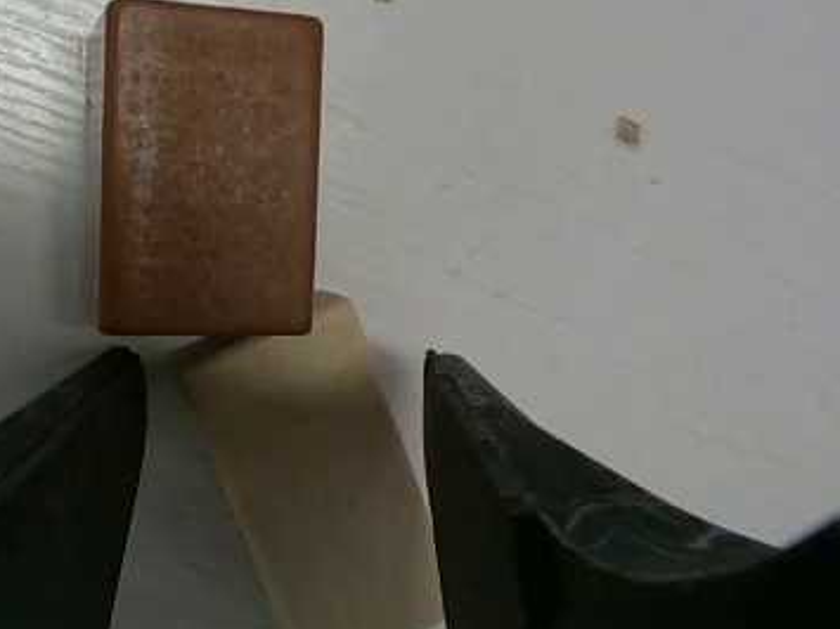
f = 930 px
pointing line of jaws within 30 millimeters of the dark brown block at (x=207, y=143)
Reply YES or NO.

NO

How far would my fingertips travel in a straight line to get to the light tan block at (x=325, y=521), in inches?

Looks like 1.0 inches.

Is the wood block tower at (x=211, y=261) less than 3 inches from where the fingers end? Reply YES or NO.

YES

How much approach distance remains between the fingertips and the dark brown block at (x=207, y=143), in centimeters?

The dark brown block at (x=207, y=143): 0.8 centimeters.

